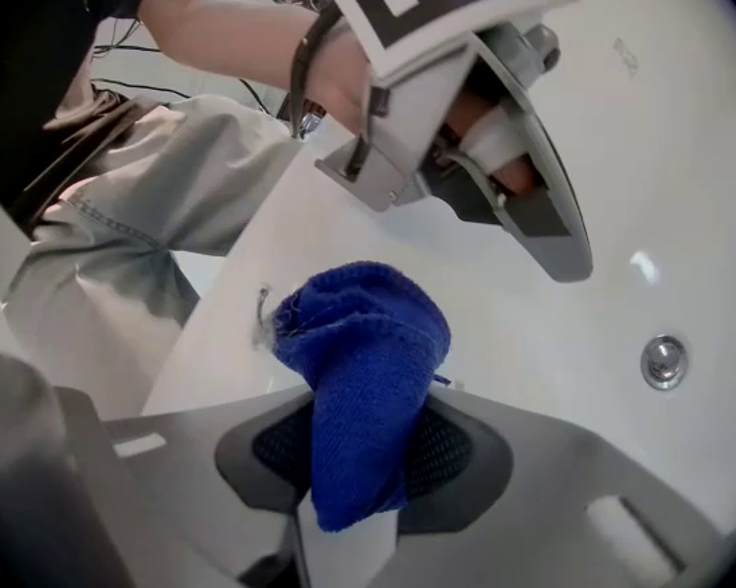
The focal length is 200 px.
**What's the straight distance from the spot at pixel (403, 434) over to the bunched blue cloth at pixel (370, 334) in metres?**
0.043

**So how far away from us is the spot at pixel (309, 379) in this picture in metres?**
0.081

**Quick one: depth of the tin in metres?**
no tin visible

